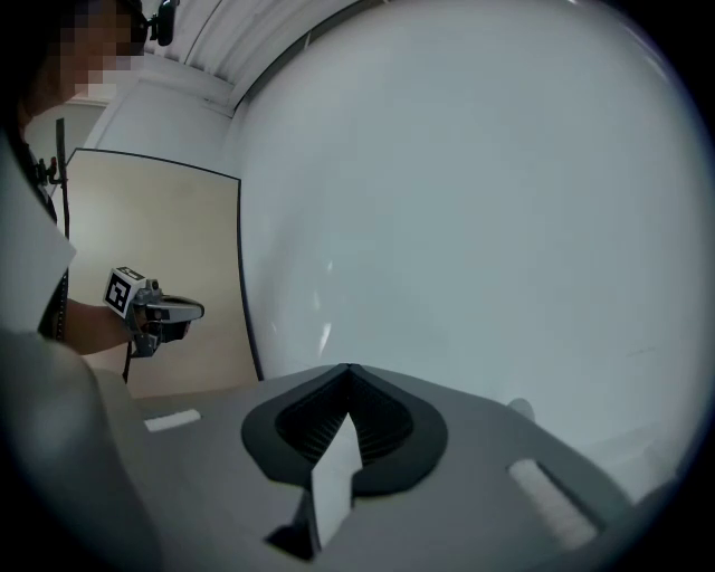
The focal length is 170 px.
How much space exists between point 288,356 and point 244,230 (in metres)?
0.638

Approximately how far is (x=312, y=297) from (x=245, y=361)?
0.470 m

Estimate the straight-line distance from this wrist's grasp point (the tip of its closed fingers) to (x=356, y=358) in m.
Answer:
0.351

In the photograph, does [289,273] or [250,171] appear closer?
[289,273]

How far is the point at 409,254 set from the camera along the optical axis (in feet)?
1.187

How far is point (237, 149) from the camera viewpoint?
928 mm

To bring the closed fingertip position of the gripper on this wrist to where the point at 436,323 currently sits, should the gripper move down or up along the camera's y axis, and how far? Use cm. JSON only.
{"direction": "down", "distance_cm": 3.6}

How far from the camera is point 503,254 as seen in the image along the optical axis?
0.879 feet

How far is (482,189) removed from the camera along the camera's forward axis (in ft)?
0.935

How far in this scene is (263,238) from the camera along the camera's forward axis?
25.26 inches

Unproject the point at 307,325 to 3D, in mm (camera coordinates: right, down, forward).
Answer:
(-147, 139, 510)

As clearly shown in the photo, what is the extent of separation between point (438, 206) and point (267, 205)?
65.3 centimetres

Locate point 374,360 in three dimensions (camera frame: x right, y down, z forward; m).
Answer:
(0.051, 0.199, 0.399)

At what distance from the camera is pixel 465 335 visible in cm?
30.0

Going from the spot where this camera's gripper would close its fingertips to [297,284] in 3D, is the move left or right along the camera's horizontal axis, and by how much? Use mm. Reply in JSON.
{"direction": "left", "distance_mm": 178}

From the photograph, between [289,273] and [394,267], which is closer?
[394,267]

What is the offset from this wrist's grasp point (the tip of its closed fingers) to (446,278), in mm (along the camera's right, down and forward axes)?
(198, -59, 219)

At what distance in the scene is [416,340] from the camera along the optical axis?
1.152 feet

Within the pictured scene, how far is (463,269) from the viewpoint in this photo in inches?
12.17

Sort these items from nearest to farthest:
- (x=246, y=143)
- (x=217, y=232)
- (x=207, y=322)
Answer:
(x=207, y=322), (x=217, y=232), (x=246, y=143)

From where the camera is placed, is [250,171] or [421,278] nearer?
[421,278]

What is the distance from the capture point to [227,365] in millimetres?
550

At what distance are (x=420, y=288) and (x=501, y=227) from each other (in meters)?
0.214

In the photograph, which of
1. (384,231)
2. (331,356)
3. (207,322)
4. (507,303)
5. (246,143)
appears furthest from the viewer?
(246,143)

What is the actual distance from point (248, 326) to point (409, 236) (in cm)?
75.0

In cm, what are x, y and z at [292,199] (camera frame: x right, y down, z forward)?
(-22.6, -29.8, 55.8)

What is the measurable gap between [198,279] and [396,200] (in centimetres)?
78.3
